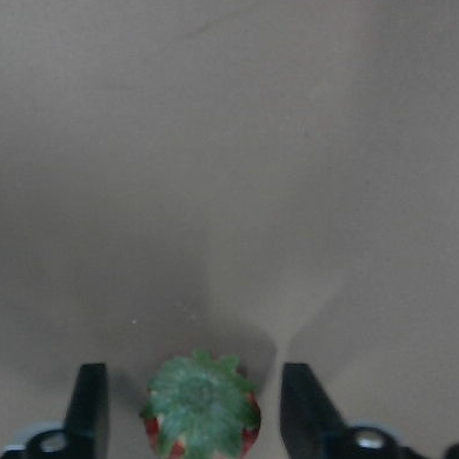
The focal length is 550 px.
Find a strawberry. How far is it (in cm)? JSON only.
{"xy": [201, 414], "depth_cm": 13.6}
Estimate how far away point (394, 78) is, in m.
0.120
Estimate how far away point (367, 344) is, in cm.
15.1
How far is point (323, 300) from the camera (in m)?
0.145
